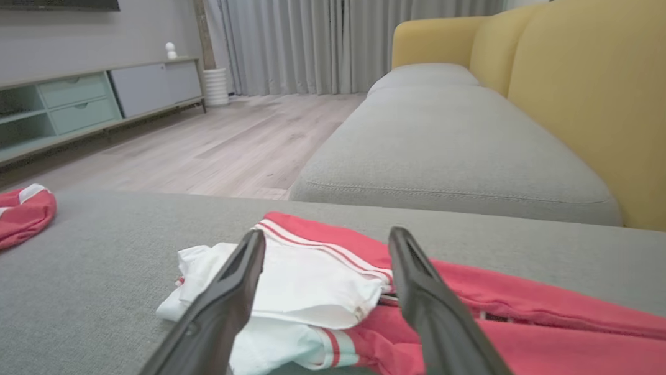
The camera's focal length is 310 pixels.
1. Determine whether the spot at <478, 41> is located at a distance greater than 100 centimeters from the camera.
Yes.
2. Which is at less depth: the spot at <379, 196> or the spot at <539, 136>?
spot at <379, 196>
3. Tell me the distance from the viewpoint to the spot at <435, 58>. (Unit: cm) Number only.
249
